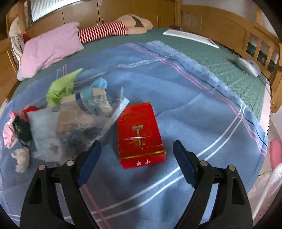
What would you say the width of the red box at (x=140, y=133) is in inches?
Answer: 2.1
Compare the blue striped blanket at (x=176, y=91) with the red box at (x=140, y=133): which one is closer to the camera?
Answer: red box
